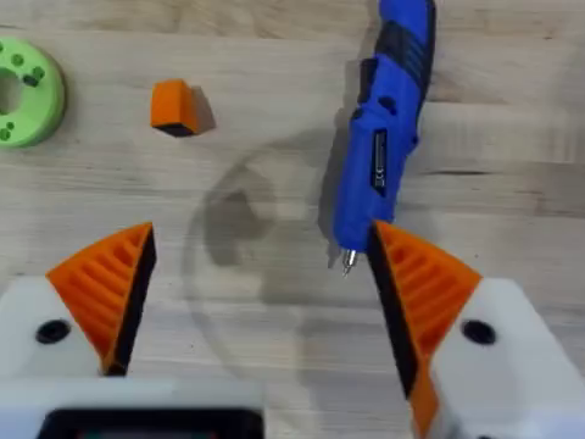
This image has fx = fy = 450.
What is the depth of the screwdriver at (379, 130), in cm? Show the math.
Real size ≈ 5.4 cm
Edge pixels: (348, 125), (417, 138)
Size in pixels = √((417 - 348)² + (138 - 125)²) = 70 px
Depth = focal length × real size / size in pixels = 450 × 5.4 / 70 = 34.7 cm
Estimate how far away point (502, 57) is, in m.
0.372
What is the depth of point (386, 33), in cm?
34.2
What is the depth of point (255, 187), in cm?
38.3
